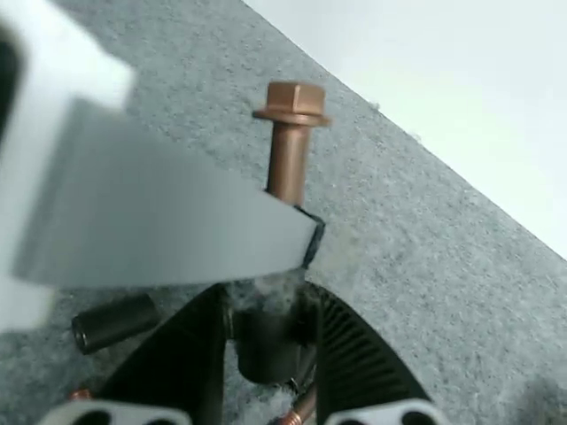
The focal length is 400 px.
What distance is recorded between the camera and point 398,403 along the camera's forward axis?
0.253 feet

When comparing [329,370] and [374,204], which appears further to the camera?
[374,204]

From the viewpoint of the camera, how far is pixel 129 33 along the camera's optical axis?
15.59 inches

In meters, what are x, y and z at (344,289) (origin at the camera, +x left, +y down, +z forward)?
(-0.034, 0.052, 0.275)

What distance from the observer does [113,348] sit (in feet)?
0.627

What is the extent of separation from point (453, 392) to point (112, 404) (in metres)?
0.238

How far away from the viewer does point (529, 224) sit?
0.442 meters

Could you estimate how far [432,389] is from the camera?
248 millimetres

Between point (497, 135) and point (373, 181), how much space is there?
0.159 m

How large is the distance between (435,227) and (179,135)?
0.242 m

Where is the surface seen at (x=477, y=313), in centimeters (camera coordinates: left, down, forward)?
(-14.2, 7.9, 31.4)

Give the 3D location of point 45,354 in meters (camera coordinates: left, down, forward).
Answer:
(0.111, 0.063, 0.178)

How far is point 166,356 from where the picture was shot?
0.287 feet

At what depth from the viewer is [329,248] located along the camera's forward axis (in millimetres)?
296

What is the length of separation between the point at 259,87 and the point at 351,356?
37.4 cm

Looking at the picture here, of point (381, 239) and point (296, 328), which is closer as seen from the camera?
point (296, 328)

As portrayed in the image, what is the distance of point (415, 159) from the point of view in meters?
0.451

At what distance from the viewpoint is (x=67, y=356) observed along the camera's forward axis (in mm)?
181

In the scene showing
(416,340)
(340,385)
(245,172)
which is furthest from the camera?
(245,172)

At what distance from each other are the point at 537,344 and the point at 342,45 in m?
0.390

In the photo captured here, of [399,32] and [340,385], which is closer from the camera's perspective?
[340,385]

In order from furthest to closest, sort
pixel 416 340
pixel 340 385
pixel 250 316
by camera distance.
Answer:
pixel 416 340 > pixel 250 316 > pixel 340 385

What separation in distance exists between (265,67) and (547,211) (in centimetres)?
34.7
